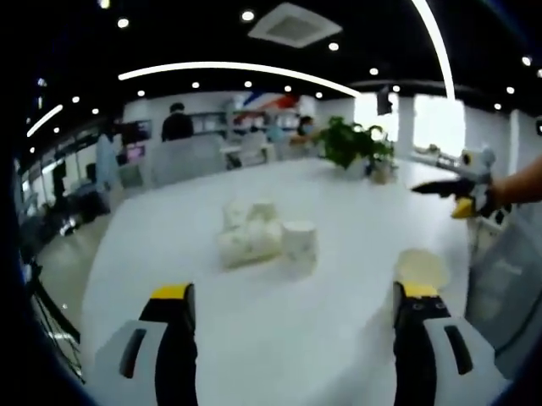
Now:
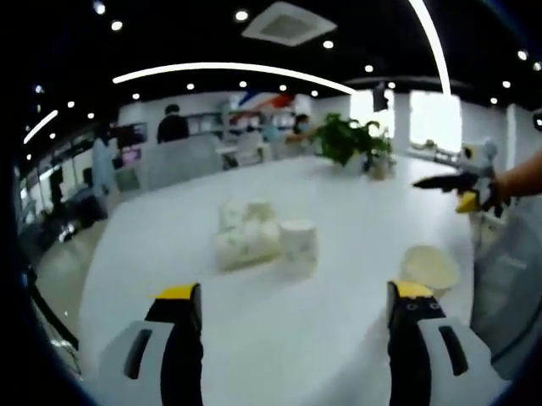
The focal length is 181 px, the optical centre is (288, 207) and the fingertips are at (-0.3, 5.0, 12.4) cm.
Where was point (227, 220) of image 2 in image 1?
[231, 219]
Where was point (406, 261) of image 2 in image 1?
[399, 264]
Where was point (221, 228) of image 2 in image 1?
[225, 227]
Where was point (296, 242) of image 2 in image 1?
[298, 243]
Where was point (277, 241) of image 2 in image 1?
[279, 241]
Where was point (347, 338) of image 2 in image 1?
[347, 339]
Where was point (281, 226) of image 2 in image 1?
[284, 226]
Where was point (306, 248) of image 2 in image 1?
[306, 248]
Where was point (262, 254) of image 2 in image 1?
[265, 253]
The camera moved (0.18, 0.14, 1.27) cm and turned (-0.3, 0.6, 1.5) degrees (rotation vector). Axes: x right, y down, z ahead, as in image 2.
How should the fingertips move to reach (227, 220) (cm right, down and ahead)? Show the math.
In image 1: (231, 219)
Lens distortion: small
Corrected for the turn = (231, 219) rotated by (0.3, -0.6, -1.5) degrees = (229, 220)
Parallax in x = 229 − 227 = 2 px, too small to triangulate
Depth by eye ≈ 33.0 cm
Right of the camera ≈ -11.7 cm
Down from the camera ≈ 2.4 cm
From the fingertips = (right, down, depth) − fingertips = (-11.7, 2.4, 33.0) − (-0.3, 5.0, 12.4) = (-11.4, -2.6, 20.6) cm
Is that point where the fingertips would close? no
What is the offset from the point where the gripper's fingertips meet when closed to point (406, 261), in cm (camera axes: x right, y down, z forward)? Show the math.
In image 1: (399, 264)
Lens distortion: too large to triangulate
Depth by eye ≈ 15.8 cm
Right of the camera ≈ 12.5 cm
Down from the camera ≈ 5.8 cm
From the fingertips = (right, down, depth) − fingertips = (12.5, 5.8, 15.8) − (-0.3, 5.0, 12.4) = (12.8, 0.8, 3.4) cm
Is that point where the fingertips would close? no
